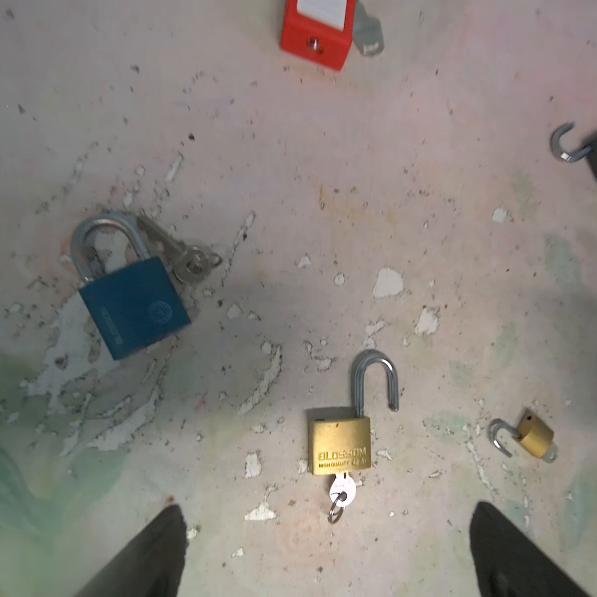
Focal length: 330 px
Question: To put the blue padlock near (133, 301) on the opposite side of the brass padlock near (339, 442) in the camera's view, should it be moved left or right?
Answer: right

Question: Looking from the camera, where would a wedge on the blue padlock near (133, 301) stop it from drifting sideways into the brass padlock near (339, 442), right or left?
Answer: right

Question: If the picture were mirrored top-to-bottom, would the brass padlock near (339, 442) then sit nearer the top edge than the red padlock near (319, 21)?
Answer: yes

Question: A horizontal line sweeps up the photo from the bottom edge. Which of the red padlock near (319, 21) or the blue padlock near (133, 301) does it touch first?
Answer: the blue padlock

